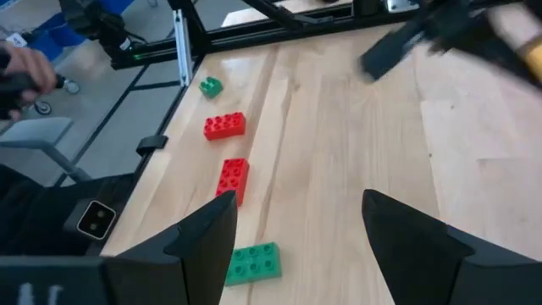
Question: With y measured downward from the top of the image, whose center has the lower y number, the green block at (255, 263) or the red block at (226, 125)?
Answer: the red block

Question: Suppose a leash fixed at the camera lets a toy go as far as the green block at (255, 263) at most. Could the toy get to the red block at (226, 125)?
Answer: no

